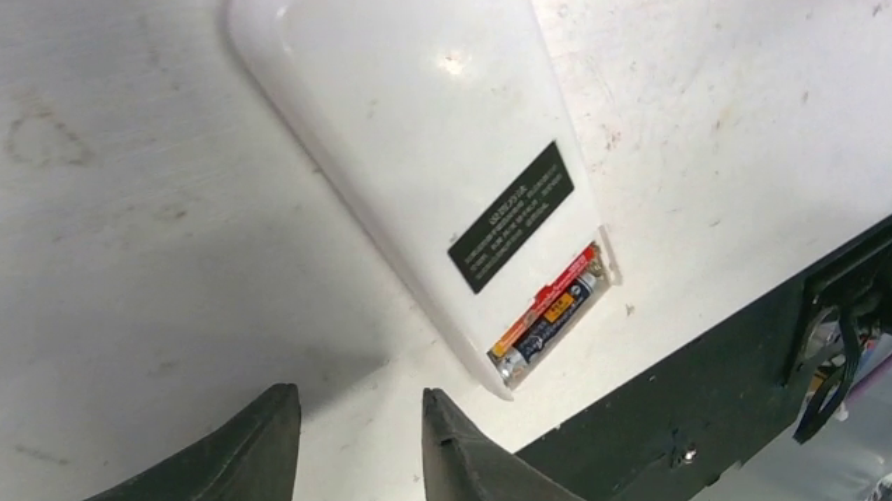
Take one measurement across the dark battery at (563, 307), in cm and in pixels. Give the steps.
True size ≈ 3.3 cm
Opposite edges: (521, 354), (593, 276)
Apparent size = √((593 - 521)² + (354 - 276)²) = 106 px
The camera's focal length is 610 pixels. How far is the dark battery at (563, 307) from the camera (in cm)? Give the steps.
Distance from the camera = focal length × true size / apparent size = 610 × 3.3 / 106 = 19.0 cm
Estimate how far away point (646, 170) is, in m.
0.195
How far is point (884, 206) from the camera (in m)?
0.321
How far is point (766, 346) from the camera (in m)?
0.315
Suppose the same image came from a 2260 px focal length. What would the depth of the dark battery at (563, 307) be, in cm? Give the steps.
Distance from the camera = focal length × true size / apparent size = 2260 × 3.3 / 106 = 70.4 cm
